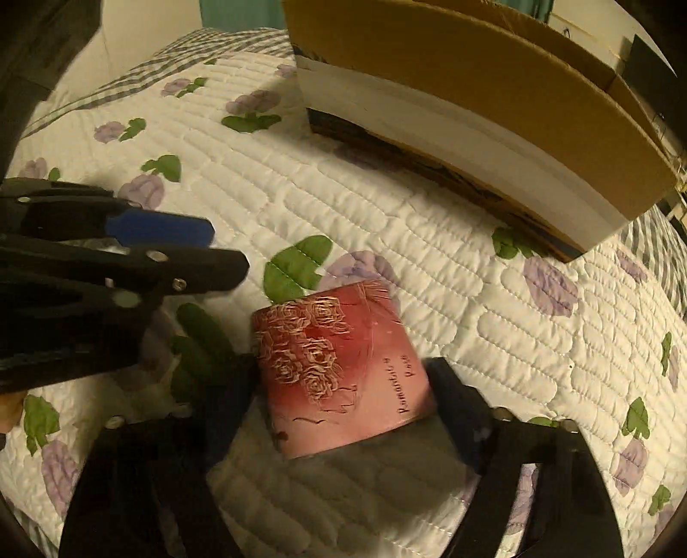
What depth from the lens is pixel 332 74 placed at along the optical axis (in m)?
0.114

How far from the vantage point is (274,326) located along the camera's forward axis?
11.2cm

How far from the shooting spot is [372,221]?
0.141 m

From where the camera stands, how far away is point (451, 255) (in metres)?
0.131

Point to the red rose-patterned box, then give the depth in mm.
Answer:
(338, 368), 103 mm

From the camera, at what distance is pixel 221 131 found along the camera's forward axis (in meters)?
0.171

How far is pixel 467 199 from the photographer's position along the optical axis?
14.8 cm

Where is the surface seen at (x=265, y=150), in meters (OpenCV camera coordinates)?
(-0.054, -0.096, 0.162)

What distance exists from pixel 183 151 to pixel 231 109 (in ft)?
0.198

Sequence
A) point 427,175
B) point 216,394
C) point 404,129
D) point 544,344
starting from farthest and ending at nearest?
1. point 427,175
2. point 404,129
3. point 544,344
4. point 216,394

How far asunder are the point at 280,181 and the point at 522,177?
14.1cm

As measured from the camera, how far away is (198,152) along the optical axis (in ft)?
0.533

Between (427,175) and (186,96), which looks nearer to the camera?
(427,175)

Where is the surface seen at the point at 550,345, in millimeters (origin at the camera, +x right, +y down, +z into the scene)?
(106, 29, 103)

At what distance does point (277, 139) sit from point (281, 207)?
0.065 m

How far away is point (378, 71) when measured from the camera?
9.9cm

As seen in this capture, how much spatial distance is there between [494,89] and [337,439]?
0.161m

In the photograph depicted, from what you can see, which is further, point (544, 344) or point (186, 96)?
point (186, 96)
